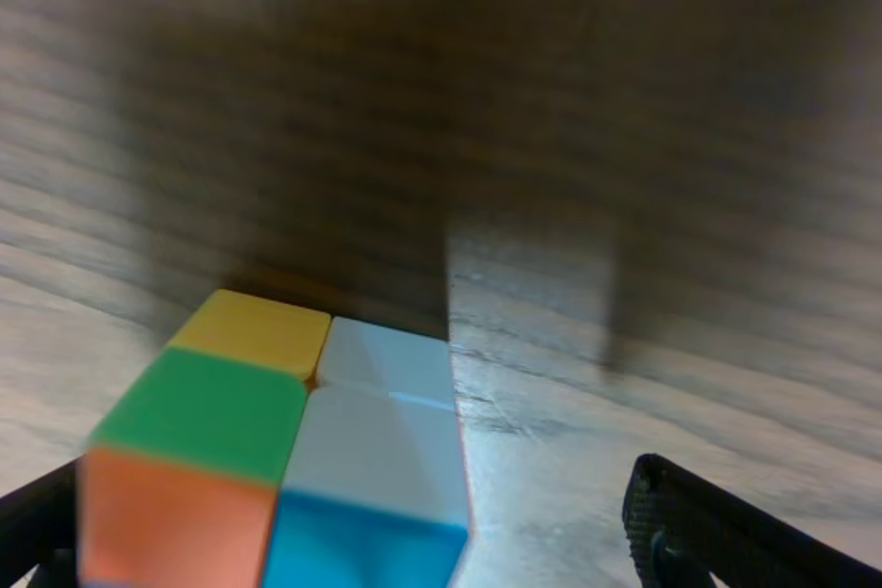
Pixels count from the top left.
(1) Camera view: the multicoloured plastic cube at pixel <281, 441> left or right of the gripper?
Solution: Left.
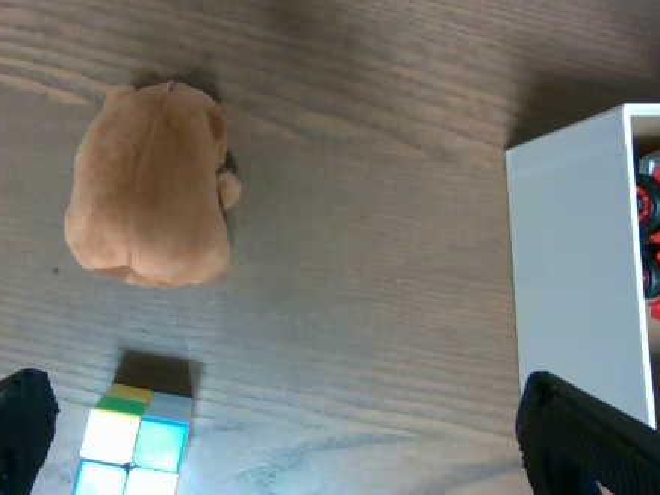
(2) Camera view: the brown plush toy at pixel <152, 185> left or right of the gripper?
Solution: Left.
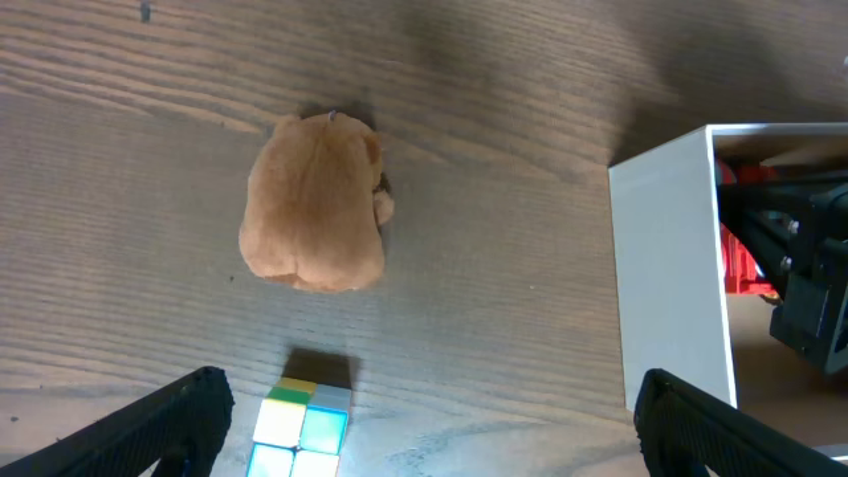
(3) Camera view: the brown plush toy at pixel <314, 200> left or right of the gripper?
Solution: Left.
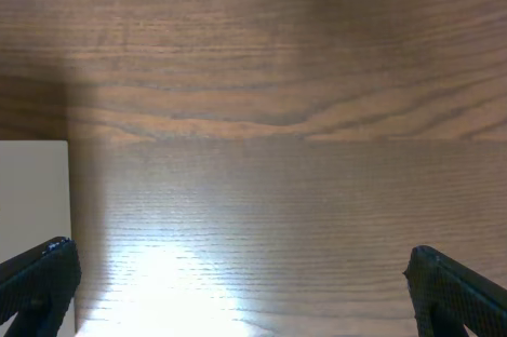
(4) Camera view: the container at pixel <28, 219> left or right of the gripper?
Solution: Left.
